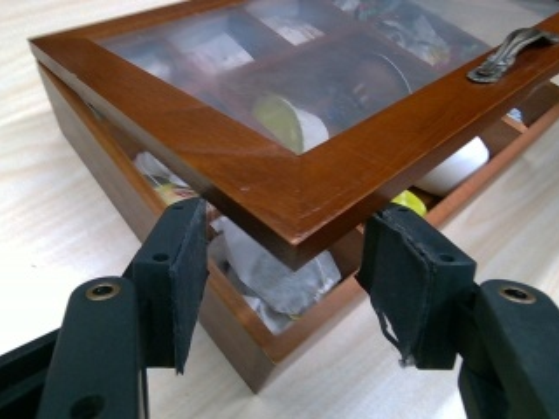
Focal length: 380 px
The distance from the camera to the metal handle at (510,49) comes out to 158 millimeters.
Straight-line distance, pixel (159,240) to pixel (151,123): 58 millimeters.
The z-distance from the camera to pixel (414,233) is 85 millimeters.
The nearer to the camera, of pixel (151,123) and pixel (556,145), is pixel (151,123).
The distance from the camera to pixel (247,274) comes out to 155 millimeters.
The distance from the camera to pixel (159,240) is 80 millimeters.
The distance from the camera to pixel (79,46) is 184 millimeters.
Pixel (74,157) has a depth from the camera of 218 millimeters.
